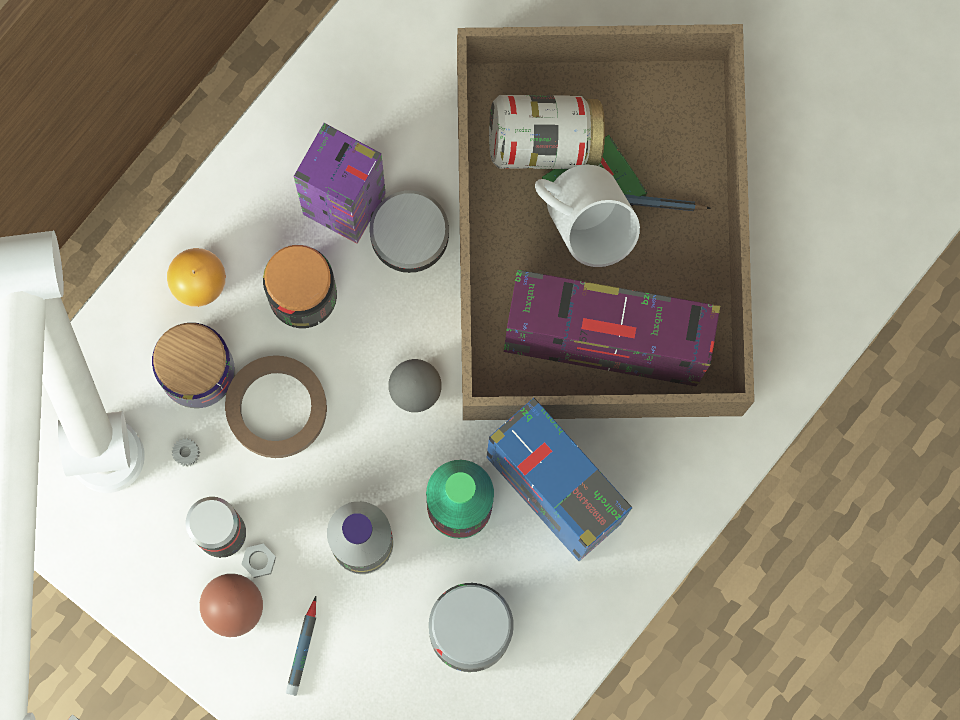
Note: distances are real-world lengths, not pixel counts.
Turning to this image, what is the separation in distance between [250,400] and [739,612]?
864mm

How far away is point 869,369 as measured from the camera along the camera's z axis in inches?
145.37

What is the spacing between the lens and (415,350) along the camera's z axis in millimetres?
3075

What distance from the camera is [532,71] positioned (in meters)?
3.117

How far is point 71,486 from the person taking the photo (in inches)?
120.06

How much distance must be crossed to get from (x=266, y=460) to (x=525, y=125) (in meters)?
0.452

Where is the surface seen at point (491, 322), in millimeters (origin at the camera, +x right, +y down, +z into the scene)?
(12, -40, 3077)

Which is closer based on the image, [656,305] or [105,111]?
[656,305]

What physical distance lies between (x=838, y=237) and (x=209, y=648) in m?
0.807

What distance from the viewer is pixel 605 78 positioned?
311.7cm

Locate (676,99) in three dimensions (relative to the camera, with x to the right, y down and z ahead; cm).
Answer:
(21.4, -28.3, 311.5)

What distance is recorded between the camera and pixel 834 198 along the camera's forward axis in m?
3.104

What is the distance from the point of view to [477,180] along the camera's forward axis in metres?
3.099

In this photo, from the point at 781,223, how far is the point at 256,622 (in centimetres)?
70.9

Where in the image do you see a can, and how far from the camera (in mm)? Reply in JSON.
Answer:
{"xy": [409, 231], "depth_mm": 3058}

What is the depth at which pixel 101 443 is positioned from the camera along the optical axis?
9.466 feet

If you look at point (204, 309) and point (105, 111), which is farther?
point (105, 111)

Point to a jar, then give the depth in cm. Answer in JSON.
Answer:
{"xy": [193, 365], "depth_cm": 296.9}

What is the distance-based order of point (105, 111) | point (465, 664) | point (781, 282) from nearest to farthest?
point (465, 664) < point (781, 282) < point (105, 111)
